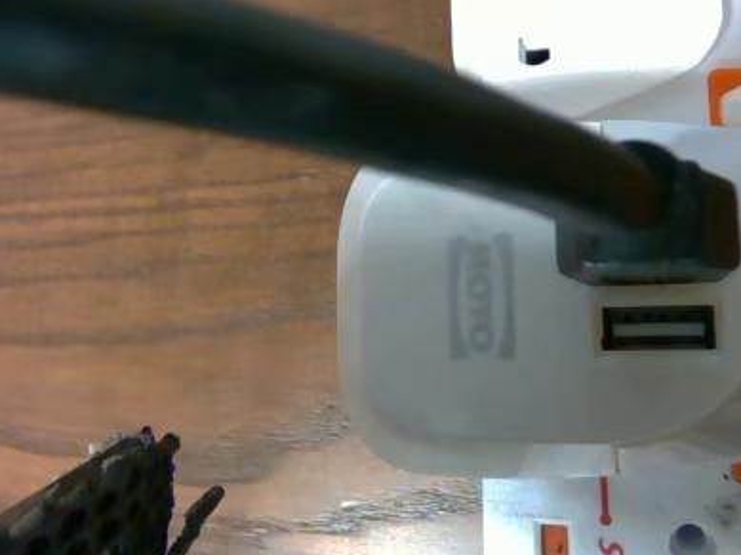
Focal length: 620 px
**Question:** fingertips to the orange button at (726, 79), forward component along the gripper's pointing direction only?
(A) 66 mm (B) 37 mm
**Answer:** B

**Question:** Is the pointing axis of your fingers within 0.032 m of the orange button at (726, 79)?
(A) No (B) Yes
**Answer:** A

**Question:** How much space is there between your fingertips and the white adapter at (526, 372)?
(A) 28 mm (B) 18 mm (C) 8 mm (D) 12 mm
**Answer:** A

